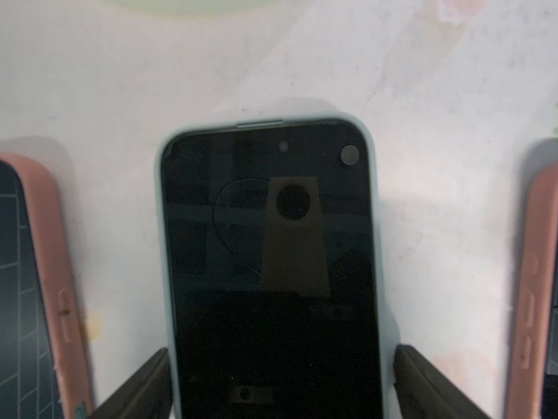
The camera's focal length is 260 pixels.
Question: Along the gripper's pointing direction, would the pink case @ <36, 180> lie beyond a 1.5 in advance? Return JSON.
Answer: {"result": false}

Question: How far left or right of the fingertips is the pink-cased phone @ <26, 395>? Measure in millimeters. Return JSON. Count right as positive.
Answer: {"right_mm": -92}

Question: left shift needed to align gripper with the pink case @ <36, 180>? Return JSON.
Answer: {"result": true}

